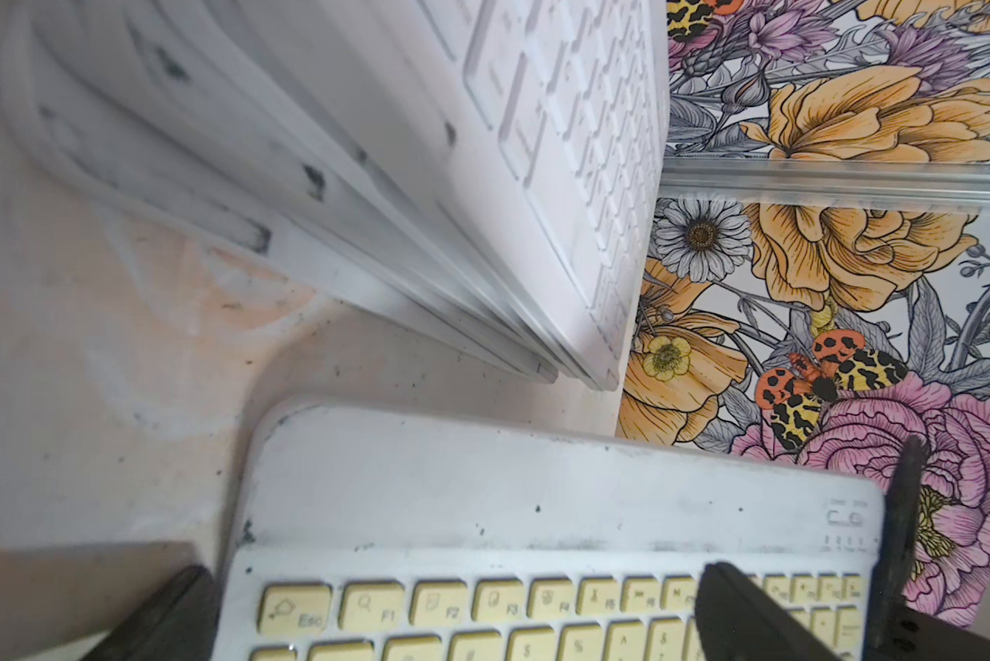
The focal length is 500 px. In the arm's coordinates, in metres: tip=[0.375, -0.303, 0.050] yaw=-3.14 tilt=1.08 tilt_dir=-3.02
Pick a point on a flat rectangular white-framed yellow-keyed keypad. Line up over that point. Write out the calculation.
Flat rectangular white-framed yellow-keyed keypad: pixel (462, 652)
Where the gripper would land: (374, 552)
Offset right in the image ~ 0.011 m
Offset up in the image ~ -0.030 m
Image right, in the arm's axes = (cos(yaw), sin(yaw)) = (cos(-3.14), sin(-3.14)) = (-1.000, -0.002)
Image up, in the arm's axes = (-sin(yaw), cos(yaw)) = (0.002, -1.000)
Move = offset right * image right + offset up * image up = 0.011 * (-1.000, -0.002) + (-0.030) * (0.002, -1.000) = (-0.011, 0.030) m
Goal = tip + move = (0.375, -0.303) + (-0.011, 0.030) = (0.364, -0.273) m
Length of the move = sqrt((-0.011)**2 + 0.030**2) = 0.032 m
Lined up already (within 0.02 m)? 0.032 >= 0.02, so no
